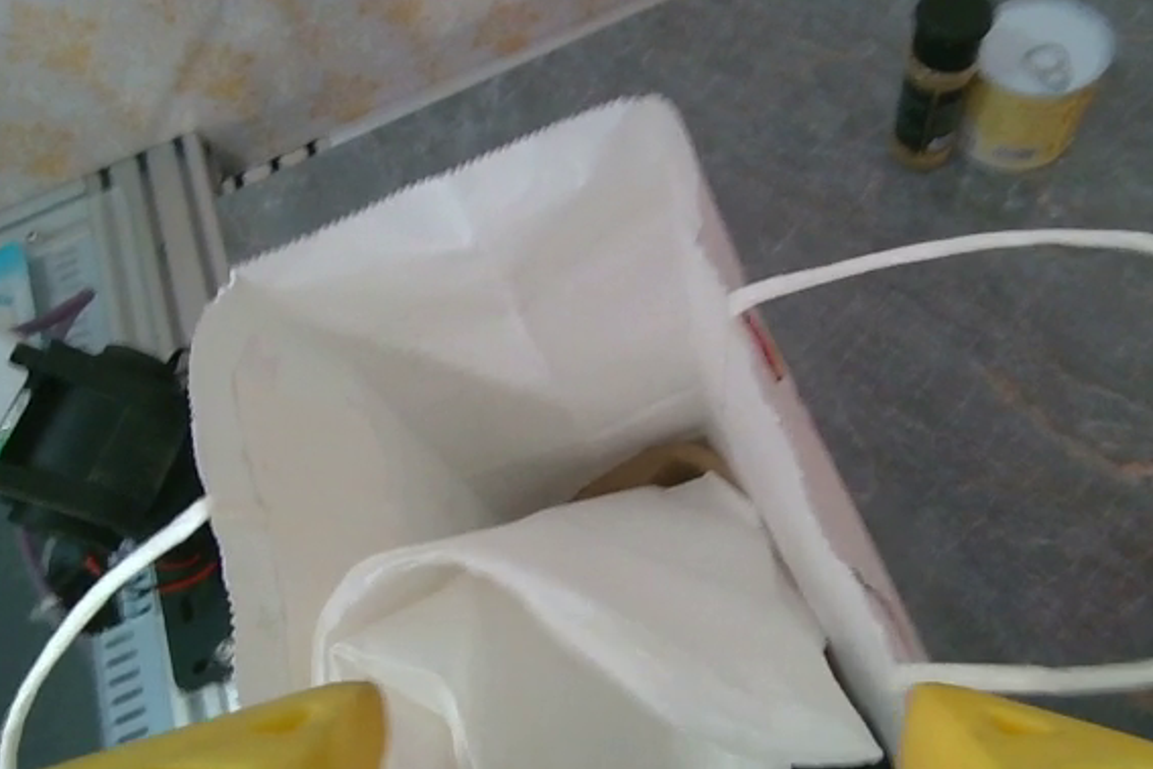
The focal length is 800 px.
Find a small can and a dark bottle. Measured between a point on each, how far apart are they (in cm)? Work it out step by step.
Small can: pixel (1050, 43), depth ≈ 44.5 cm
Dark bottle: pixel (954, 13), depth ≈ 40.7 cm
Offset in the image plane ≈ 6.9 cm
Depth offset = 44.5 - 40.7 = 3.8 cm
Total distance = √(offset in the image plane² + depth offset²) = √(6.9² + 3.8²) = 7.9 cm
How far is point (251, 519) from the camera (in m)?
0.174
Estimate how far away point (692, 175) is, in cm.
19.1
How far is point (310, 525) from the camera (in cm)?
19.1
